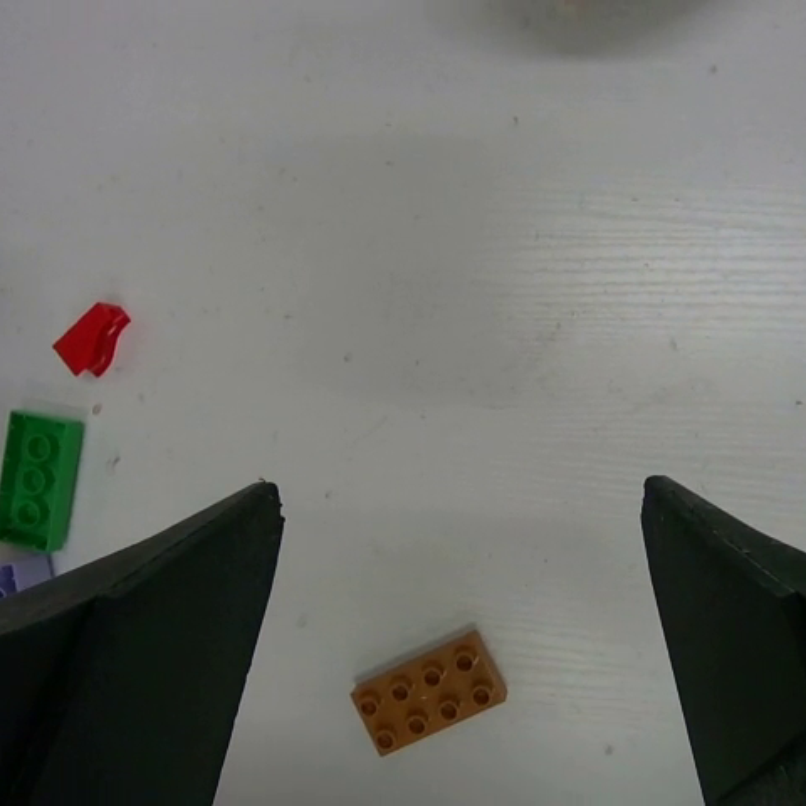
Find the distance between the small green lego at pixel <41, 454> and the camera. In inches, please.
12.4 in from the camera.

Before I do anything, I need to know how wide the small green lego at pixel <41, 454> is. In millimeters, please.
Around 34 mm, I'd say.

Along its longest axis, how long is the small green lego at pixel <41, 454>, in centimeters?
I make the small green lego at pixel <41, 454> about 6.3 cm.

